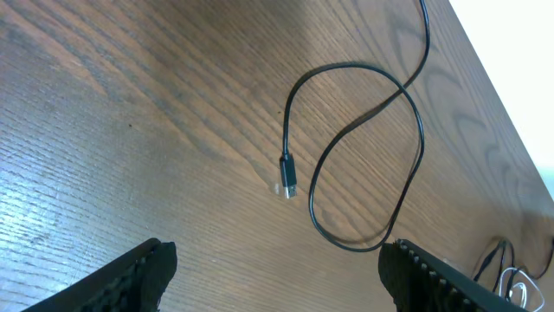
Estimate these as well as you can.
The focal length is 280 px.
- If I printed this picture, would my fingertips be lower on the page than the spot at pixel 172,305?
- no
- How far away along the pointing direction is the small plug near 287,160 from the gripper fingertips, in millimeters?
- 185mm
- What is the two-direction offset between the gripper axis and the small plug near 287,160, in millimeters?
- 9mm right and 58mm down
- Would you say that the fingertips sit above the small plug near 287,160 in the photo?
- no
